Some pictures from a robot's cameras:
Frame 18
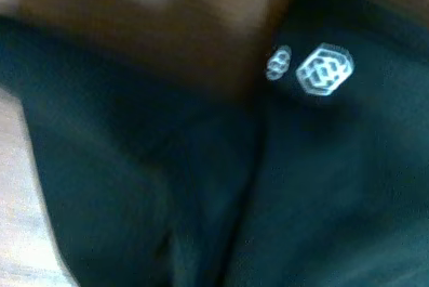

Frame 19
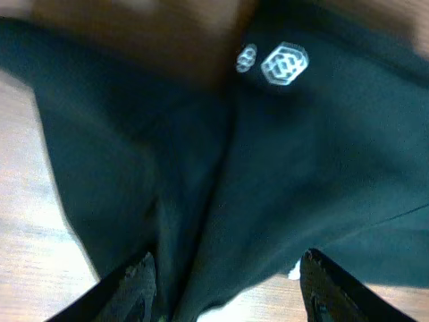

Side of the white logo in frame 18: right.
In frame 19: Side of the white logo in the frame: right.
